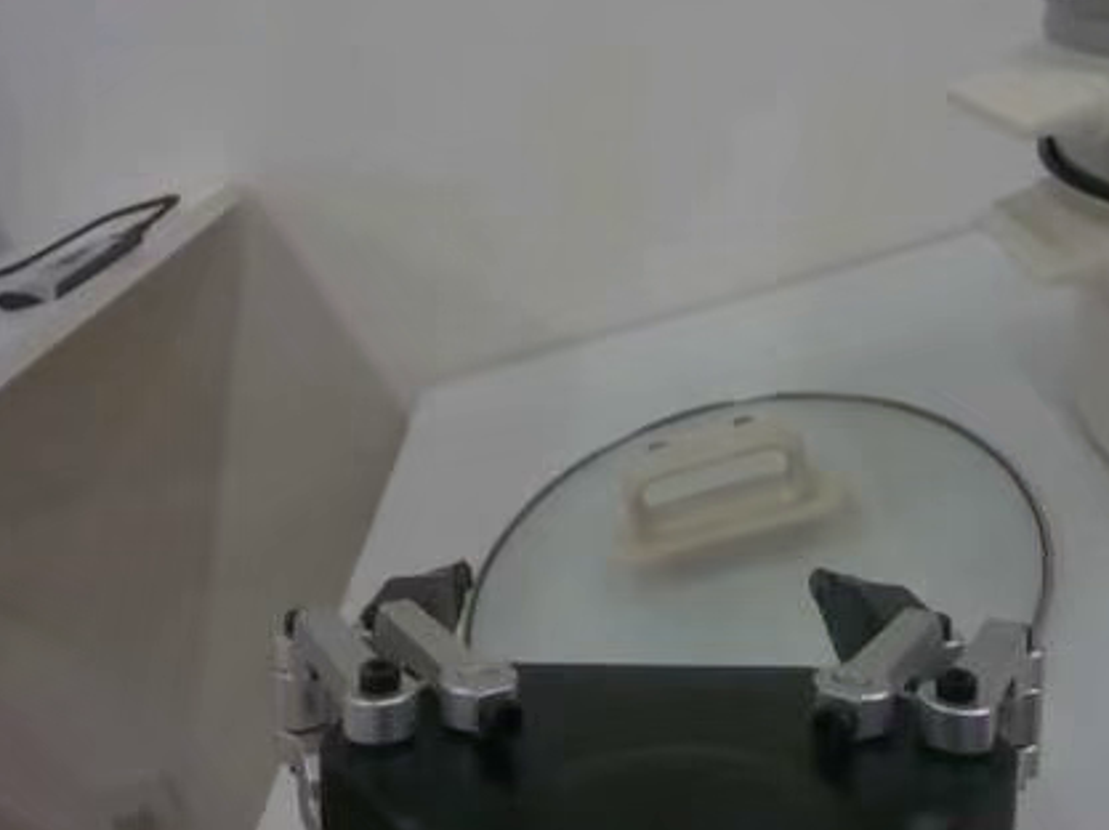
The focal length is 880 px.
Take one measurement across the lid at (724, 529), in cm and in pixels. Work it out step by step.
Actual size ≈ 28.1 cm
Opposite edges: (506, 529), (1043, 529)
Apparent size = 1043 − 506 = 537 px
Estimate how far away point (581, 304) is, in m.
0.701
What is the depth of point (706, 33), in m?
0.604
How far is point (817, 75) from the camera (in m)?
0.616
